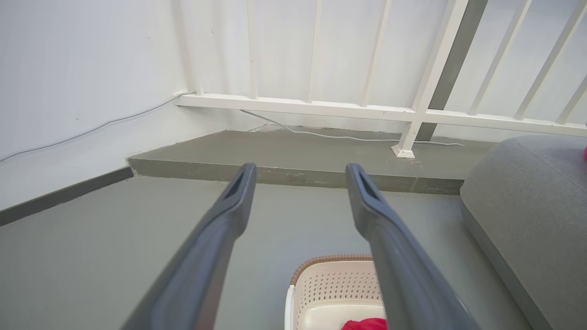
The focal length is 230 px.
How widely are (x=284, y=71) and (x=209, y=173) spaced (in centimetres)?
53.9

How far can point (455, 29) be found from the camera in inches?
25.21

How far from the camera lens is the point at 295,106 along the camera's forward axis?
0.786m

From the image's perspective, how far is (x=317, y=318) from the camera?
468mm

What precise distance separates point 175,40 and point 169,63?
75mm

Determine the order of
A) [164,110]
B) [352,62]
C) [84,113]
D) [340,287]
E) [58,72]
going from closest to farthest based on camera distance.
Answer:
[340,287]
[58,72]
[84,113]
[164,110]
[352,62]

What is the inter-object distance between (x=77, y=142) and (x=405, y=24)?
121.0cm

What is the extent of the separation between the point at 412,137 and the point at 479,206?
0.343 m

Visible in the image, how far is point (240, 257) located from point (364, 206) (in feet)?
1.883

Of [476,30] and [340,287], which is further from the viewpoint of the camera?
[476,30]

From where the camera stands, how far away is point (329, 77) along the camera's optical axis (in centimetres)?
98.7

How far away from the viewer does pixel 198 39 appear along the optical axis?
732mm

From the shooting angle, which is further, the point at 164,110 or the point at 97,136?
the point at 164,110

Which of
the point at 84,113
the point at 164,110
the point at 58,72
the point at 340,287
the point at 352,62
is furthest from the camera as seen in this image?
the point at 352,62

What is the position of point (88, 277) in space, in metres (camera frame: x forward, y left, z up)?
(0.505, 0.490, -0.288)

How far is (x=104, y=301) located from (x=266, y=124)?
2.679 feet

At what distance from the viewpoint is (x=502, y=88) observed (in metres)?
0.979

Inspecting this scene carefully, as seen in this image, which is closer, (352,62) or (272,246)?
(272,246)

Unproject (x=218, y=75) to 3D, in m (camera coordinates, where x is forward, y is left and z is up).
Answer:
(0.845, 0.285, 0.312)

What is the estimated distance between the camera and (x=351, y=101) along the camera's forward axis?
1.051 metres

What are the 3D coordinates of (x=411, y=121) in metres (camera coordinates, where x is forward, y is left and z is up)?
(0.809, -0.431, 0.130)

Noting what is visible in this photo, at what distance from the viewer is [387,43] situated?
2.940 ft

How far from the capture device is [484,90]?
0.748 metres
